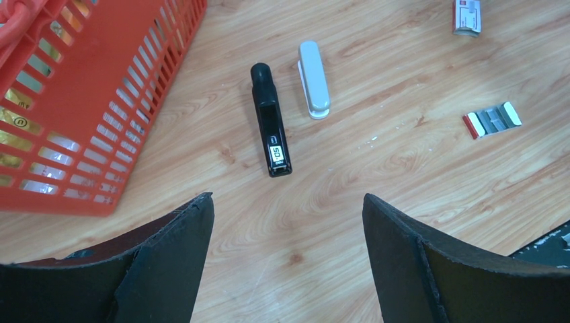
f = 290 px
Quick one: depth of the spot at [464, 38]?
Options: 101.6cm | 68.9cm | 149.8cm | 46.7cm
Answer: 46.7cm
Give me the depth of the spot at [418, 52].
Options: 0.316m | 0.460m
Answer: 0.460m
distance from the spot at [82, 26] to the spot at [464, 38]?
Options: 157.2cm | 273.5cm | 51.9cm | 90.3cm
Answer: 51.9cm
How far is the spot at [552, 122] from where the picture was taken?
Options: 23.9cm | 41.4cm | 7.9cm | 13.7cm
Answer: 41.4cm
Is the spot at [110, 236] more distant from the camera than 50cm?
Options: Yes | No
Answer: No
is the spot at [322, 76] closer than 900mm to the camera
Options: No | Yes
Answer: Yes
